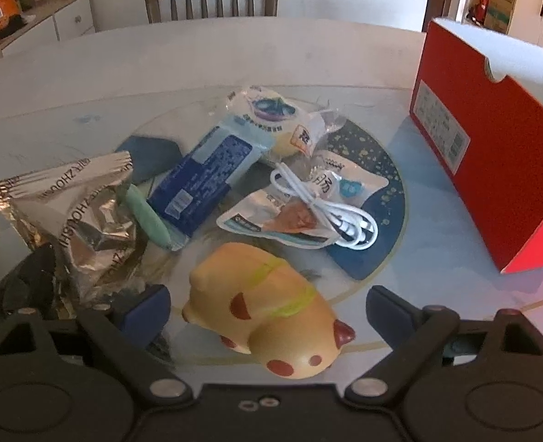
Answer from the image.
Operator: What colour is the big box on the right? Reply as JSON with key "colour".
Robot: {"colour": "red"}
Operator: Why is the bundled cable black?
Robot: It's white, not black.
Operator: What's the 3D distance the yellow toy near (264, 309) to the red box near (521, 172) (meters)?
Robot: 0.175 m.
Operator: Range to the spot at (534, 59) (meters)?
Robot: 0.262 m.
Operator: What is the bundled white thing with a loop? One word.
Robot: Cable
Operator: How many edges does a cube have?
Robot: Twelve edges
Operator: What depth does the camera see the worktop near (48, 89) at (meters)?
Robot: 0.357 m.
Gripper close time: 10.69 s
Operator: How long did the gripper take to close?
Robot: The gripper took 10.69 s to close.
